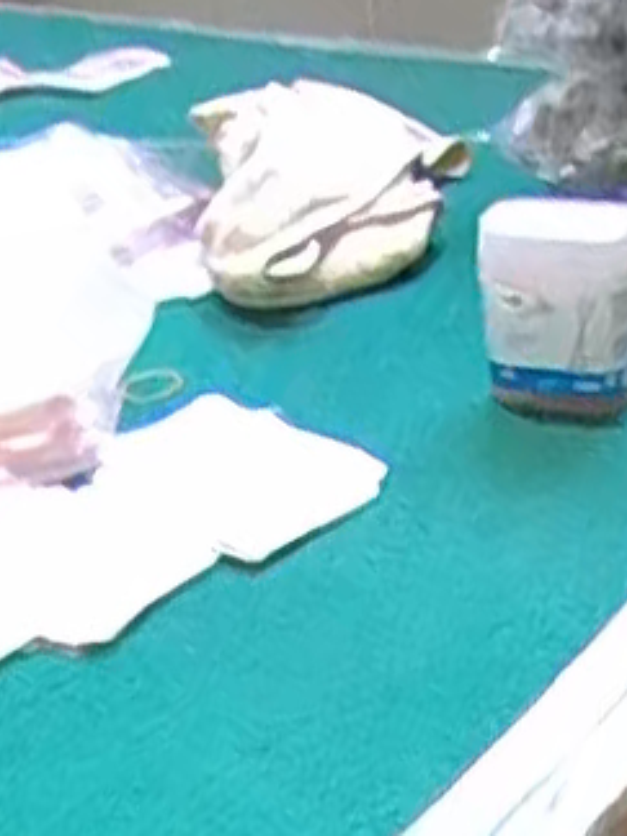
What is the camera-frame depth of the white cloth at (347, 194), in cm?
85.8
